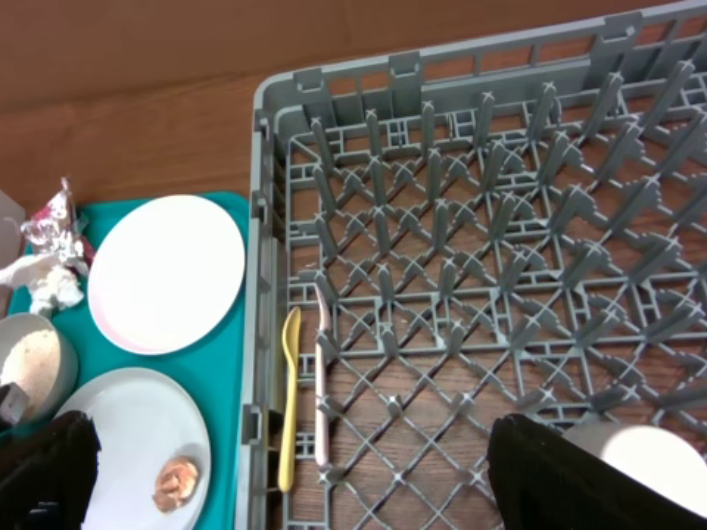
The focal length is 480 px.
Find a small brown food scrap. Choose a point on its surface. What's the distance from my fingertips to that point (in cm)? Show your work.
Where the fingertips would meet: at (291, 437), depth ≈ 9.5 cm
Small brown food scrap: at (176, 480), depth ≈ 43.8 cm
Ahead = object depth - fingertip depth = 43.8 - 9.5 = 34.3 cm
Right of the fingertips ≈ -10.7 cm
Down from the fingertips ≈ 16.6 cm
Distance = √(ahead² + right² + down²) = √(34.3² + (-10.7)² + 16.6²) = 39.6 cm
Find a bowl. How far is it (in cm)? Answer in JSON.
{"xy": [19, 324], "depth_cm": 52.5}
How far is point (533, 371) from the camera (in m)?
0.40
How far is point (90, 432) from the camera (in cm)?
9.4
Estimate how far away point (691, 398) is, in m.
0.34
